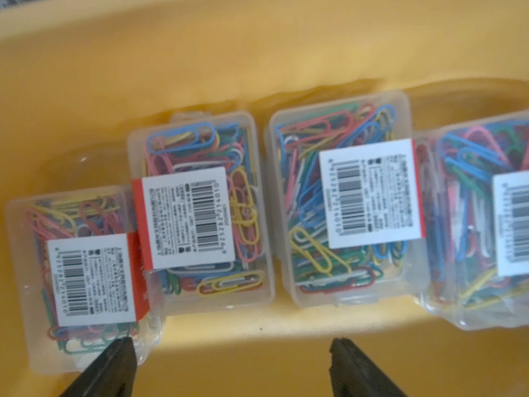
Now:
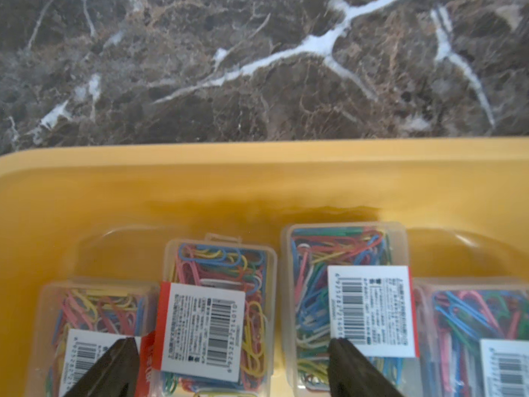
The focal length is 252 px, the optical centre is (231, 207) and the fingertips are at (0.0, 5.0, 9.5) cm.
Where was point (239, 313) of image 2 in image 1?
[222, 191]
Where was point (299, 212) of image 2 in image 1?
[287, 100]
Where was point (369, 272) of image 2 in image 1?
[367, 152]
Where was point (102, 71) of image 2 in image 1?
out of view
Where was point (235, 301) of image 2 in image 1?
[215, 180]
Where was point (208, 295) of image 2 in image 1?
[185, 180]
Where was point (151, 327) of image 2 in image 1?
[133, 225]
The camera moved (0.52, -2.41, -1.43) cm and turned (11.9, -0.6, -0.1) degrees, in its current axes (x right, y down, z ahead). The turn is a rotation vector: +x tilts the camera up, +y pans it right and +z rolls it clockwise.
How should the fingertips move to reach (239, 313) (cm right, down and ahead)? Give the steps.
In image 1: (222, 191)
Lens distortion: small, but non-square pixels can throw off triangulation
Estimated depth ~ 10.3 cm
Right of the camera ~ 0.3 cm
Down from the camera ~ 4.0 cm
From the fingertips = (right, down, depth) - fingertips = (0.3, 4.0, 10.3) - (0.0, 5.0, 9.5) = (0.3, -1.0, 0.8) cm
Is that point where the fingertips would close? maybe
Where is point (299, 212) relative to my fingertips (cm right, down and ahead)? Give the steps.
In image 1: (287, 100)
Lens distortion: small
Corrected for the turn = (287, 100) rotated by (-11.9, 0.6, 0.1) degrees = (286, 157)
Shift in y = 157 - 212 = -55 px
Pixels from centre = 157 - 207 = -50 px
Depth = (focal length * move down - pixels from centre * move ahead) / shift = (252 * (-2.41) - (-50) * (-1.43)) / (-55) = (-607.32 - 71.5) / (-55) = -678.82 / (-55) = 12.3 cm
Right of the camera = (x - centre x) * depth / focal length = (299 - 231) * 12.3 / 252 = 3.3 cm
Down from the camera = (y - centre y) * depth / focal length = (212 - 207) * 12.3 / 252 = 0.2 cm
From the fingertips = (right, down, depth) - fingertips = (3.3, 0.2, 12.3) - (0.0, 5.0, 9.5) = (3.3, -4.8, 2.8) cm
Is that point where the fingertips would close? no
